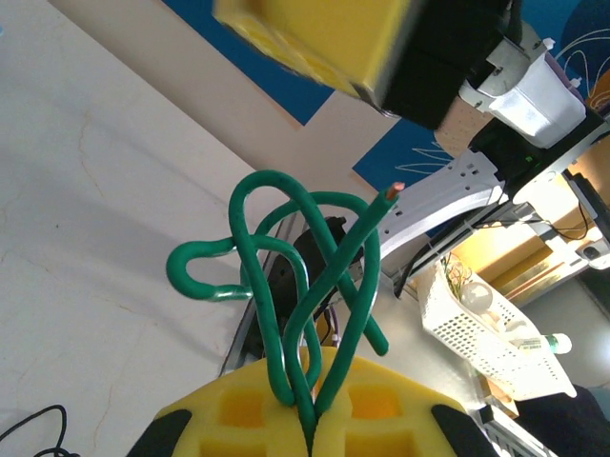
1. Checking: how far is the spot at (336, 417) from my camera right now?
Approx. 0.061 m.
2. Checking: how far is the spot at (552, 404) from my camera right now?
Approx. 1.339 m.
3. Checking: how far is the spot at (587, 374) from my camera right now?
Approx. 1.666 m.
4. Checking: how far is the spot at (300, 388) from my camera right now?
Approx. 0.068 m.
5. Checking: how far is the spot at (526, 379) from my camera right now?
Approx. 0.745 m.
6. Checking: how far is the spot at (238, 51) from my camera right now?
Approx. 0.666 m.
